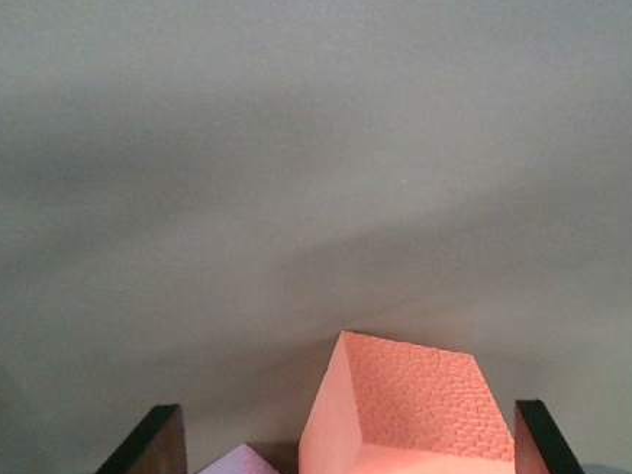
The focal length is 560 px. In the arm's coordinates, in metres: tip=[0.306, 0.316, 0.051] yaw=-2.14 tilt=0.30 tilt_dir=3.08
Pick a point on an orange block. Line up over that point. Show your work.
Orange block: pixel (406, 448)
Where the gripper would land: (337, 305)
Error right in the picture ≈ 0.016 m
Error up in the picture ≈ -0.018 m
Picture right, in the arm's axes = (cos(yaw), sin(yaw)) = (cos(-2.14), sin(-2.14)) = (-0.539, -0.842)
Picture up, in the arm's axes = (-sin(yaw), cos(yaw)) = (0.842, -0.539)
Move = error right × picture right + error up × picture up = 0.016 × (-0.539, -0.842) + (-0.018) × (0.842, -0.539) = (-0.024, -0.004) m
Goal = tip + move = (0.306, 0.316) + (-0.024, -0.004) = (0.282, 0.312) m
Distance to move = √((-0.024)² + (-0.004)²) = 0.024 m
Already lined up (within 0.02 m)? 0.024 ≥ 0.02, so no
